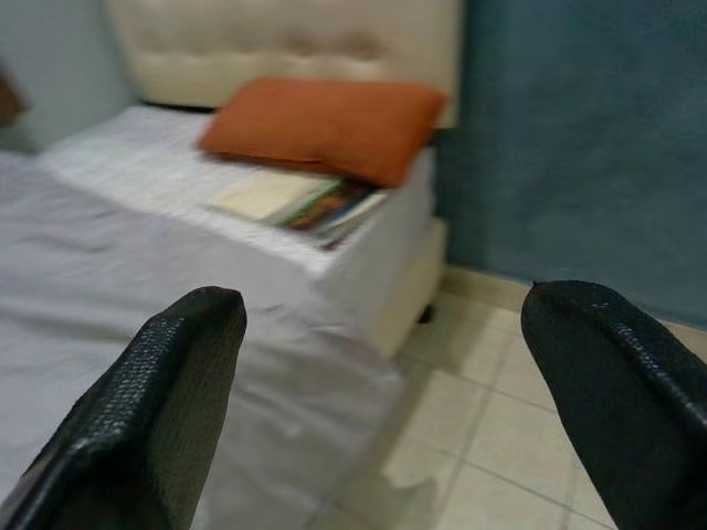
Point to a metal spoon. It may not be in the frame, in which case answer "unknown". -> unknown
Give a pixel on the pillow, and its distance along the optical axis in millimetres. It may not be in the frame, in which case answer "unknown". -> (327, 126), 828 millimetres
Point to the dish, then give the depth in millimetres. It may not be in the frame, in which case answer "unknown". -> unknown
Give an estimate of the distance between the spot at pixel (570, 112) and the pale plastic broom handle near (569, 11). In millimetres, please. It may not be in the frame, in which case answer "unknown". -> unknown
